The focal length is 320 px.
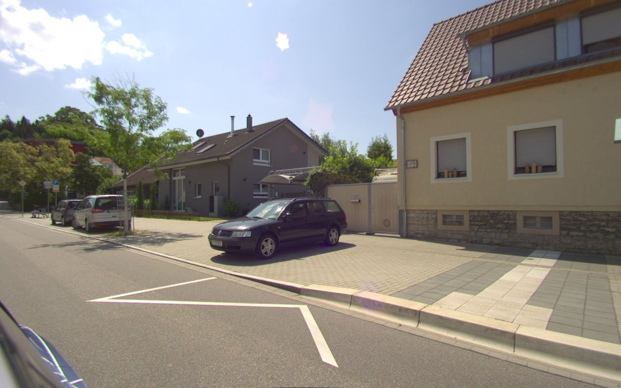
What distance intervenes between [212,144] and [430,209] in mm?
26954

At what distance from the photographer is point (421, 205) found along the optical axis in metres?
11.5

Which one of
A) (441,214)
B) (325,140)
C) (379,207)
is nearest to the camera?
(441,214)

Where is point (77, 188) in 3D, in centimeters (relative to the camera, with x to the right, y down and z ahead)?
(-2900, -48, 4105)

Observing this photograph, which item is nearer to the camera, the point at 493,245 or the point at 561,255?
the point at 561,255

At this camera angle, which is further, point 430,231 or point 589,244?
point 430,231

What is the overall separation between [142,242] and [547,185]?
545 inches

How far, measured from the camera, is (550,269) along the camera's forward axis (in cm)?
735

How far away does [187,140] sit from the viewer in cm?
1473

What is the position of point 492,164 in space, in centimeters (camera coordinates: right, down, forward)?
(585, -87, 1010)

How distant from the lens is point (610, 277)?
21.6 ft

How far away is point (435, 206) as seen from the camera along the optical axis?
11.2m

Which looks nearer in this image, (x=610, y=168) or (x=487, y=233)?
(x=610, y=168)

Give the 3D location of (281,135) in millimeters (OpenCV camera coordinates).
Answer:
(-2125, -4993, 28770)

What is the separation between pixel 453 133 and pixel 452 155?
2.41 feet

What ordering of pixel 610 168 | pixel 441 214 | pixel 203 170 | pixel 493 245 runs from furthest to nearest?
pixel 203 170 → pixel 441 214 → pixel 493 245 → pixel 610 168

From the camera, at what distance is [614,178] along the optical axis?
824 cm

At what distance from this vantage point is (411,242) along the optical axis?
467 inches

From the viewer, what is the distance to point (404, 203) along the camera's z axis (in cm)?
1173

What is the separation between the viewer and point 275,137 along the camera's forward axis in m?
28.2

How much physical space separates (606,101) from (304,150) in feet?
79.3

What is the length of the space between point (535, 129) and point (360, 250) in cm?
615

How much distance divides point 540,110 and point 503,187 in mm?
2349
